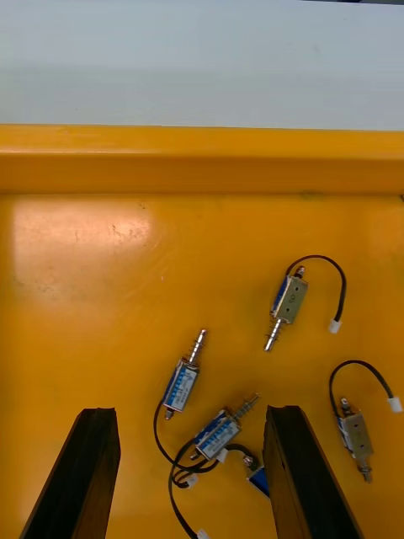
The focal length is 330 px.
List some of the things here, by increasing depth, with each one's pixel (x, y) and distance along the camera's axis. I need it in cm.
- small metal solenoid: [178, 389], 20.9 cm
- small metal solenoid: [225, 425], 21.1 cm
- small metal solenoid: [352, 425], 21.5 cm
- small metal solenoid: [290, 296], 21.6 cm
- yellow tray: [118, 245], 22.4 cm

